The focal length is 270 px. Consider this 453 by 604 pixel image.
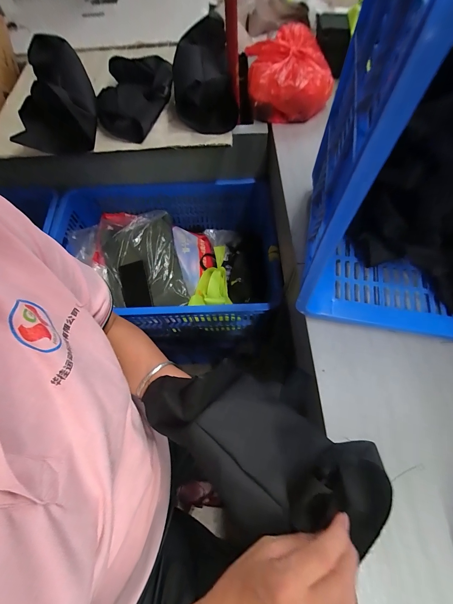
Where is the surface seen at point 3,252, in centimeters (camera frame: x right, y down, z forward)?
(-16.9, -3.7, 20.5)

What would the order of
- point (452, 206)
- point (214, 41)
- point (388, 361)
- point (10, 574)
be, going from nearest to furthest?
1. point (10, 574)
2. point (452, 206)
3. point (388, 361)
4. point (214, 41)

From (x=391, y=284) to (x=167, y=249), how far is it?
1.922ft

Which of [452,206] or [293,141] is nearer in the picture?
[452,206]

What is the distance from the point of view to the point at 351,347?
17.29 inches

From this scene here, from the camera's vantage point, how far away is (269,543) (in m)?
0.252

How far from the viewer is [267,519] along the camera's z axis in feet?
0.891

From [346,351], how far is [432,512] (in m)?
0.221

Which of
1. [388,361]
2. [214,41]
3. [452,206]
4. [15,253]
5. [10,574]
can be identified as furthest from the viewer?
[214,41]

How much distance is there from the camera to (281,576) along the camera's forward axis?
0.215m

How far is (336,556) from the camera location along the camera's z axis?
0.228 m

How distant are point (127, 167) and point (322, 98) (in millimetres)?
505

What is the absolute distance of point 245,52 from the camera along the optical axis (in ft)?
2.290

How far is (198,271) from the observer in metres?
0.855

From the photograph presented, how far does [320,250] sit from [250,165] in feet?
1.643

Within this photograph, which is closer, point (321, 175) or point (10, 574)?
point (10, 574)

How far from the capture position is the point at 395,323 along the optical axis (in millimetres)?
439

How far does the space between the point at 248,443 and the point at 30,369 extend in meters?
0.214

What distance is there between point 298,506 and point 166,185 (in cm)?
76.6

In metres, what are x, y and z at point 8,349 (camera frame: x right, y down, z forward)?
(-0.155, 0.034, 0.193)

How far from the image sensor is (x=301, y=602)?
206 millimetres

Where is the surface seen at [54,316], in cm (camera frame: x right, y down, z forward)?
(-15.0, 1.3, 23.6)

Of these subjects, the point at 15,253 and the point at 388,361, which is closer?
the point at 15,253
